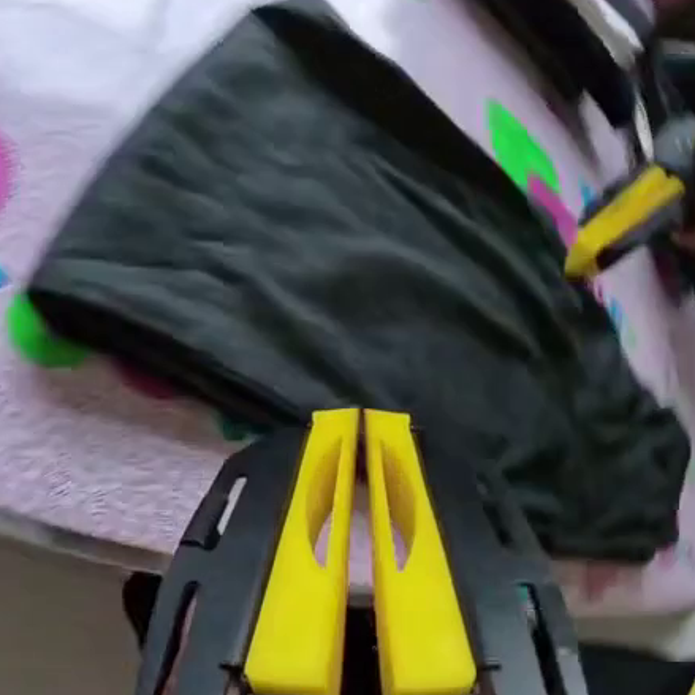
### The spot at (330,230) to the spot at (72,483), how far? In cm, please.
22 cm

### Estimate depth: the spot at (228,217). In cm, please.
26 cm

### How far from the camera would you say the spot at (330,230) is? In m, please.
0.30 m

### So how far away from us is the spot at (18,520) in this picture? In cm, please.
17 cm

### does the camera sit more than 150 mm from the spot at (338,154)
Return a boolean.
true

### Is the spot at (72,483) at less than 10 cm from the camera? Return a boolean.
false

